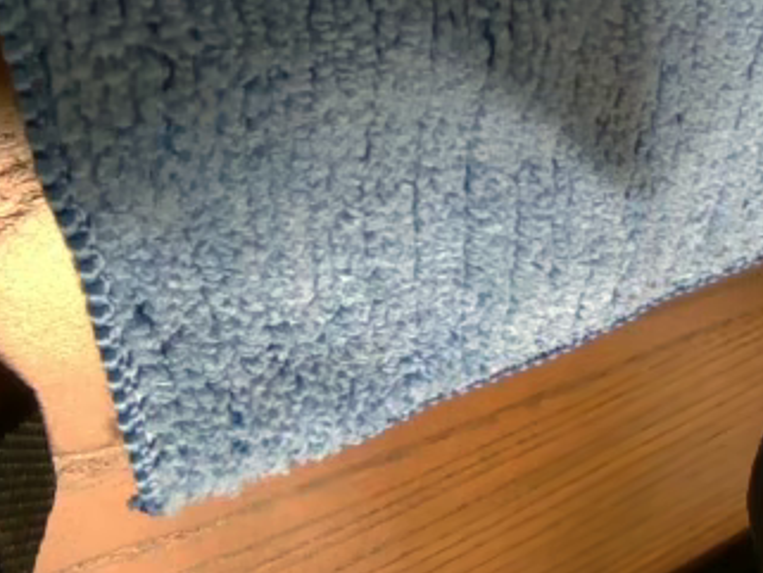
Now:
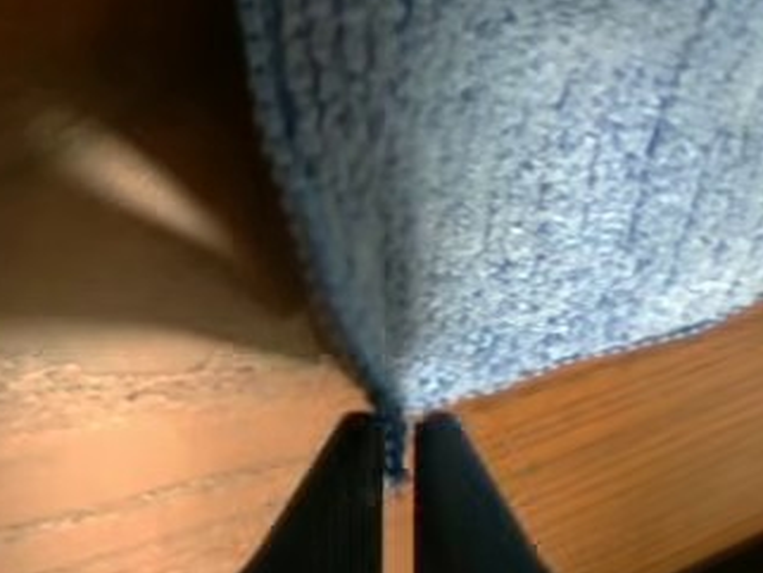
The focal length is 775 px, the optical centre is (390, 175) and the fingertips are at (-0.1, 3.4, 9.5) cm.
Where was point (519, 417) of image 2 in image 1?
[438, 460]
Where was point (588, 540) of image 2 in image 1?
[531, 572]
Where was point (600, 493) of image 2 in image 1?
[533, 526]
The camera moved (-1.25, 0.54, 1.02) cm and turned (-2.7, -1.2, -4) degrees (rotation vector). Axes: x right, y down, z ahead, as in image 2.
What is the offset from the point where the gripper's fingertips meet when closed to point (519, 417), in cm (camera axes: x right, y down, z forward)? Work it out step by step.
Match in image 1: (438, 460)
Lens distortion: small
Corrected for the turn = (438, 460) rotated by (2.7, 1.2, 4) degrees = (435, 423)
Disparity in x = 435 - 519 = -84 px
Pixels from centre = 435 - 390 = 45 px
Depth = (focal length × move right - pixels from centre × move ahead) / disparity = (775 × (-1.25) - 45 × 1.02) / (-84) = (-968.75 - 45.9) / (-84) = -1014.65 / (-84) = 12.1 cm
Right of the camera = (x - centre x) × depth / focal length = (519 - 390) × 12.1 / 775 = 2.0 cm
Down from the camera = (y - centre y) × depth / focal length = (417 - 175) × 12.1 / 775 = 3.8 cm
Offset = (right, down, depth) - fingertips = (2.0, 3.8, 12.1) - (-0.1, 3.4, 9.5) = (2.1, 0.4, 2.6) cm
Between the fingers? no
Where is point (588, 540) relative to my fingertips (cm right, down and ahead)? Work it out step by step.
Match in image 1: (531, 572)
Lens distortion: small
Corrected for the turn = (531, 572) rotated by (2.7, 1.2, 4) degrees = (518, 537)
Disparity in x = 518 - 588 = -70 px
Pixels from centre = 518 - 390 = 128 px
Depth = (focal length × move right - pixels from centre × move ahead) / disparity = (775 × (-1.25) - 128 × 1.02) / (-70) = (-968.75 - 130.56) / (-70) = -1099.31 / (-70) = 15.7 cm
Right of the camera = (x - centre x) × depth / focal length = (588 - 390) × 15.7 / 775 = 4.0 cm
Down from the camera = (y - centre y) × depth / focal length = (540 - 175) × 15.7 / 775 = 7.4 cm
Offset = (right, down, depth) - fingertips = (4.0, 7.4, 15.7) - (-0.1, 3.4, 9.5) = (4.1, 4.0, 6.2) cm
Between the fingers? no
